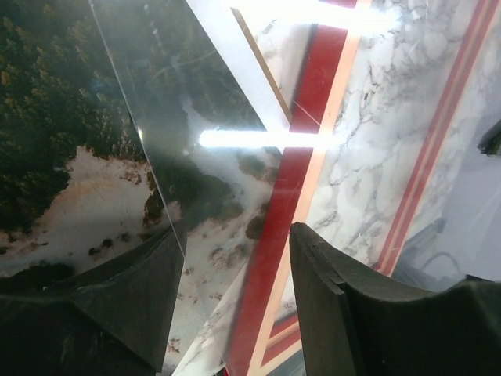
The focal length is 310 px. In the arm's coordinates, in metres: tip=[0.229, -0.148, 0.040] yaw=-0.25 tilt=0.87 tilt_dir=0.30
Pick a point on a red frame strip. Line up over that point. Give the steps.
Red frame strip: at (293, 197)
Going straight down, the gripper lands at: (210, 213)
Error right in the picture: about 0.050 m
Error up in the picture: about -0.003 m
Picture right, in the arm's axes = (cos(yaw), sin(yaw)) = (cos(-0.25), sin(-0.25)) = (0.969, -0.247)
Picture up, in the arm's axes = (-sin(yaw), cos(yaw)) = (0.247, 0.969)
Move = error right * picture right + error up * picture up = 0.050 * (0.969, -0.247) + (-0.003) * (0.247, 0.969) = (0.048, -0.015) m
New position = tip + move = (0.229, -0.148) + (0.048, -0.015) = (0.277, -0.163) m
Distance to move = sqrt(0.048^2 + (-0.015)^2) = 0.050 m
Already lined up (within 0.02 m)? 0.050 >= 0.02, so no
